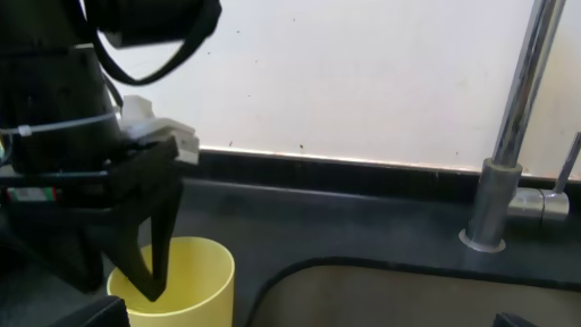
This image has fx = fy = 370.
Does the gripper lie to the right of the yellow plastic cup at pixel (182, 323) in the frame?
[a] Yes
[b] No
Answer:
a
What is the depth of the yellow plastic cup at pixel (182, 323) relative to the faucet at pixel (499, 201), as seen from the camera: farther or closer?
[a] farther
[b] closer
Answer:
b
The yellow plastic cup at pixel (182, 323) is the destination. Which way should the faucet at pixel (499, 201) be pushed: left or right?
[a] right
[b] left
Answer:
b
